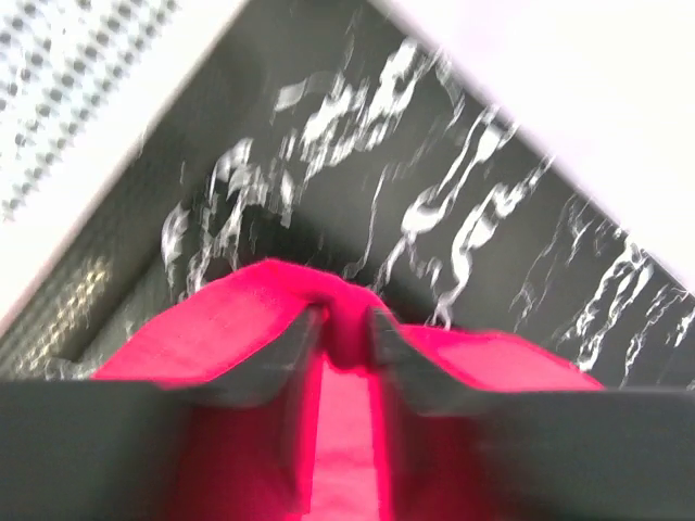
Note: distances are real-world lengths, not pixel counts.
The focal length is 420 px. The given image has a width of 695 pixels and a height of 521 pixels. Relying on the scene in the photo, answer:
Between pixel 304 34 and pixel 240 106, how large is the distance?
2.38 inches

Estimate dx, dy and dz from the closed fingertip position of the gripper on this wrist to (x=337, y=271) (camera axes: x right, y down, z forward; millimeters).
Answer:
(-6, -15, 116)

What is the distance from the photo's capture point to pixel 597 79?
248 mm

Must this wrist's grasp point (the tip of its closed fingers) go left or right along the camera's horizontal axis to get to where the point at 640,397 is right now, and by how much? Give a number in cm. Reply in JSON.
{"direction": "right", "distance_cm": 2.5}

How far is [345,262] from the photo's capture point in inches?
10.49

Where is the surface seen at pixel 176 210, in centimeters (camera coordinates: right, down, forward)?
(-9.7, -3.1, 23.7)

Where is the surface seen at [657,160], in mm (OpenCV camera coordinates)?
(200, -68, 271)

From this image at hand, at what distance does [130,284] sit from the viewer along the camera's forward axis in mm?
232

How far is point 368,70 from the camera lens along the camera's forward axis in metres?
0.27

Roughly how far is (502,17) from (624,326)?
0.25 m

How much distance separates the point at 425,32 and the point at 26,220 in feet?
0.83

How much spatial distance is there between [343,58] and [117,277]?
18.5cm

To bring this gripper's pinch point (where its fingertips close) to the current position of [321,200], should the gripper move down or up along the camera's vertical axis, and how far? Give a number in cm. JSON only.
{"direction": "up", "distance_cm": 5.9}

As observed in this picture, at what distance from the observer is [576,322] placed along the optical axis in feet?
1.05

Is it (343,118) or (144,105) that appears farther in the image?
(343,118)

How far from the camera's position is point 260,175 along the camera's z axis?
0.819 feet

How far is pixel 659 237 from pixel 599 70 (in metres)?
0.15

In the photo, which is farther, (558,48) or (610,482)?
(558,48)

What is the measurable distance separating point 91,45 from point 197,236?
112 mm

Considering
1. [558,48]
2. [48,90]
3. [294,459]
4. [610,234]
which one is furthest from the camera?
[610,234]

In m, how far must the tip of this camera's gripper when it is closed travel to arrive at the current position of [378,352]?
0.04

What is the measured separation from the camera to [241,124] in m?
0.24

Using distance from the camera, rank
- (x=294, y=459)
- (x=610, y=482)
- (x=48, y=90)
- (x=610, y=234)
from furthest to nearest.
(x=610, y=234), (x=48, y=90), (x=294, y=459), (x=610, y=482)

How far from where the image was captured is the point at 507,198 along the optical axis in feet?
0.98

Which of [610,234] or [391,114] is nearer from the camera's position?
[391,114]

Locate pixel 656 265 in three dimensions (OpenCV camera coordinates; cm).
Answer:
(25.1, 0.1, 34.2)

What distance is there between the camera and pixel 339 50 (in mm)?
260
